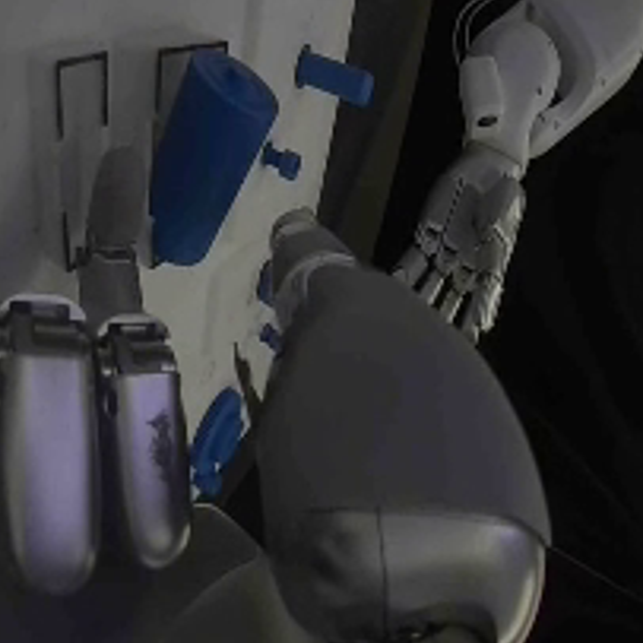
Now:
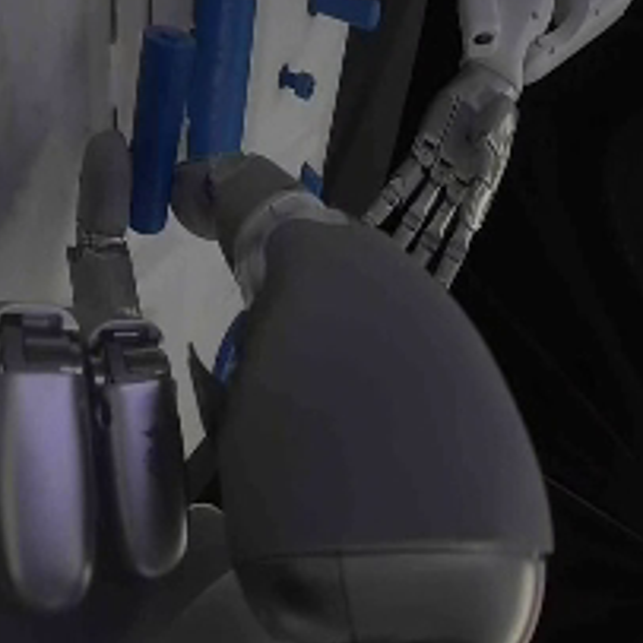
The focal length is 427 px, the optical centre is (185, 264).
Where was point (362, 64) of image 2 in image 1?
[351, 142]
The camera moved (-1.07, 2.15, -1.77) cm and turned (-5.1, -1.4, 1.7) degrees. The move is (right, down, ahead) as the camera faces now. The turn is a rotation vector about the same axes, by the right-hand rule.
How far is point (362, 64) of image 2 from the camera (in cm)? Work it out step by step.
Same point in image 1: (351, 142)
Lens distortion: too large to triangulate
Depth ~ 39.2 cm
